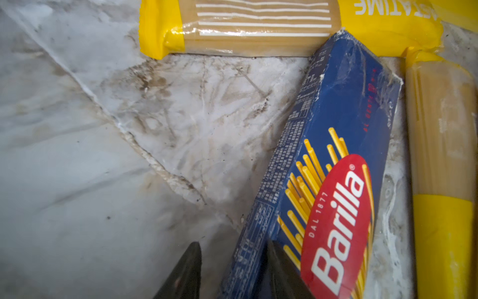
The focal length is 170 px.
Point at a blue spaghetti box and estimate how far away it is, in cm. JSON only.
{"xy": [314, 210], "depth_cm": 9.4}
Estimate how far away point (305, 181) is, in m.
0.10
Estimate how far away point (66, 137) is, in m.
0.10
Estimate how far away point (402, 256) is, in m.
0.14
